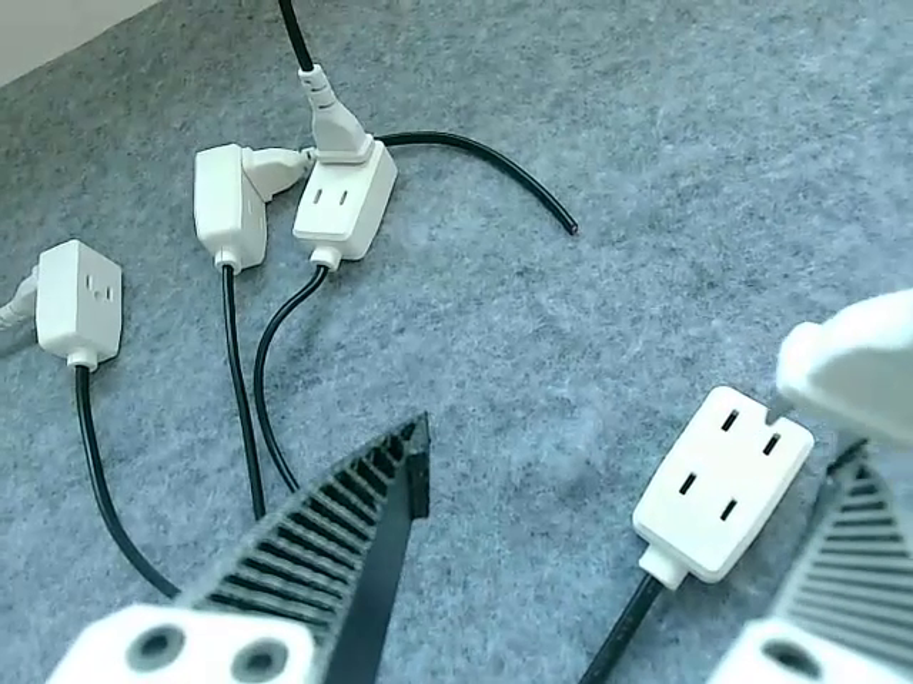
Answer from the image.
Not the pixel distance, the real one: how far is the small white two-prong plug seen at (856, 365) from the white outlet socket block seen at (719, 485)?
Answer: My estimate is 9.4 cm.
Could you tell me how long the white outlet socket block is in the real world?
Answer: Estimated 4.9 cm.
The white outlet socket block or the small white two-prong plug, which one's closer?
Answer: Going with the small white two-prong plug.
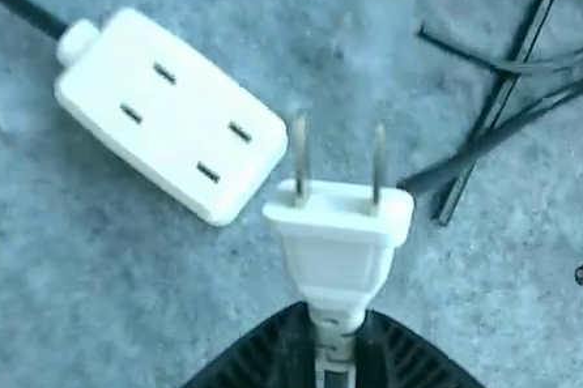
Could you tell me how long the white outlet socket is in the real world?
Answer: Estimated 5.7 cm.
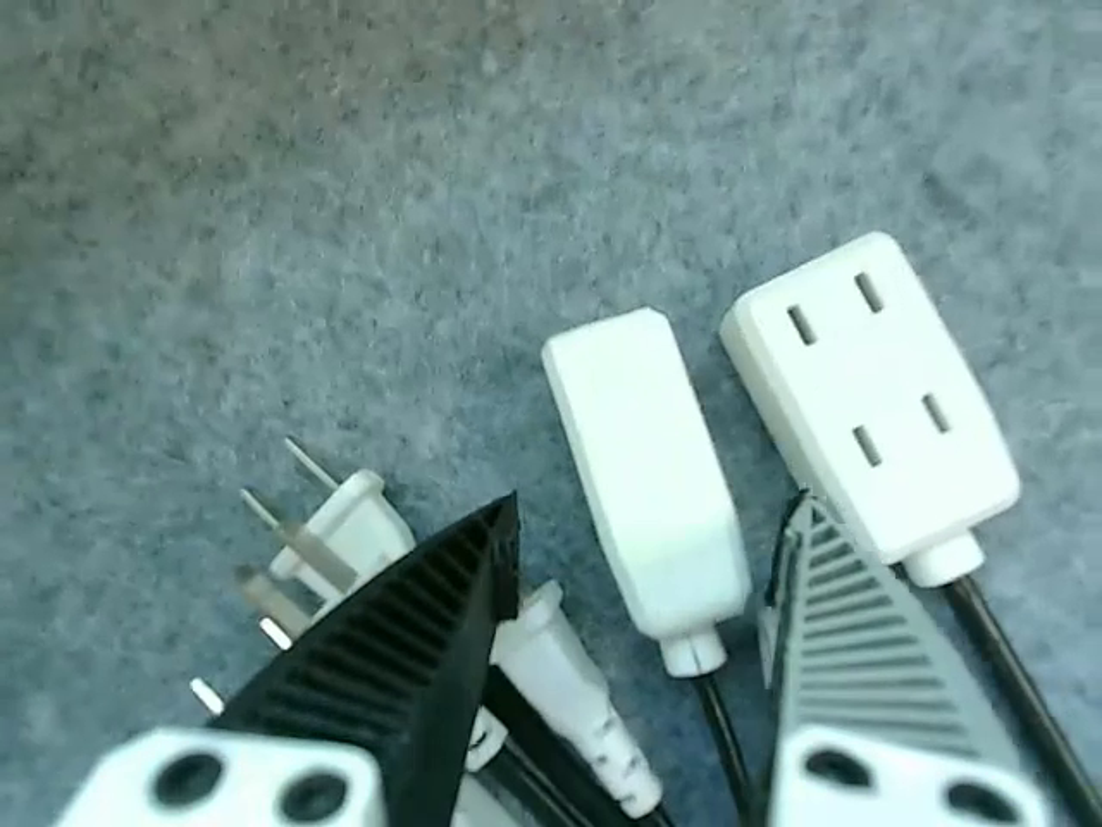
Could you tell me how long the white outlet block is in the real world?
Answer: Estimated 6.1 cm.
